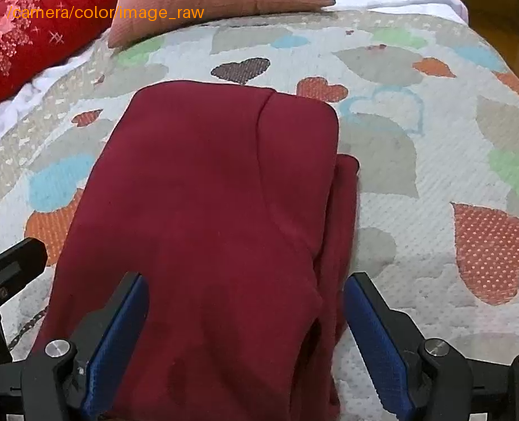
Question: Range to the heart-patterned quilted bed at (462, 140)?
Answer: 30.0 cm

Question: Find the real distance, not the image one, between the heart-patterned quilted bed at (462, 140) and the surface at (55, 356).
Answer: 36.0 cm

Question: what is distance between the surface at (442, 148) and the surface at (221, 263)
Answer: 24.5 cm

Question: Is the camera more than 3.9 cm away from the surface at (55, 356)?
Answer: yes

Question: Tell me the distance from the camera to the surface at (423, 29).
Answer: 49.6 cm

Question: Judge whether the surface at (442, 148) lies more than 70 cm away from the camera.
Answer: no

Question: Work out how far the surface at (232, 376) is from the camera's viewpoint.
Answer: 14.5 cm

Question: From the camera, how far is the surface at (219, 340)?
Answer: 15.7 cm

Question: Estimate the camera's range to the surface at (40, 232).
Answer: 27.3 cm

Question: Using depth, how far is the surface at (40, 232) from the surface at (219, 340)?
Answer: 22.0 cm

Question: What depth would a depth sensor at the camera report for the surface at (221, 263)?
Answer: 18.2 cm

